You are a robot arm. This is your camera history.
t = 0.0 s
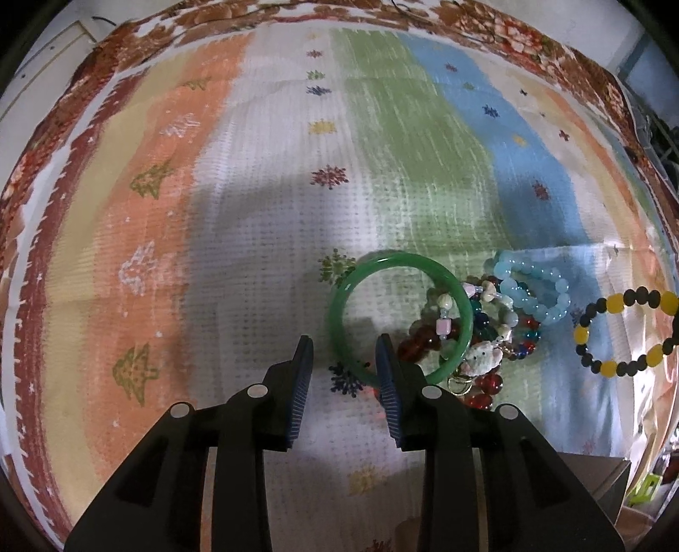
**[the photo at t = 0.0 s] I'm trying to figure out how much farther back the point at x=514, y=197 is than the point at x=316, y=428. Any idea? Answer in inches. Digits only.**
2.3

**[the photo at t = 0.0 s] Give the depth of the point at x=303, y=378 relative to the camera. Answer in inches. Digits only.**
3.8

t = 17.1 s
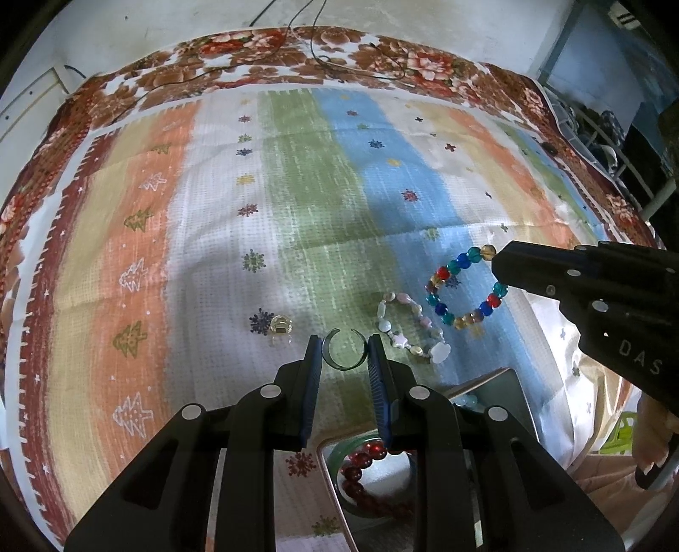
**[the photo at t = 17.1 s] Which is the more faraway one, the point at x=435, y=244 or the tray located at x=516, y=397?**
point at x=435, y=244

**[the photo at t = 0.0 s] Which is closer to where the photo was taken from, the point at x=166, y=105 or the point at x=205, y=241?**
point at x=205, y=241

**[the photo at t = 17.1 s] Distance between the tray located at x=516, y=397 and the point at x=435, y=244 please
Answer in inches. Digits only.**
7.2

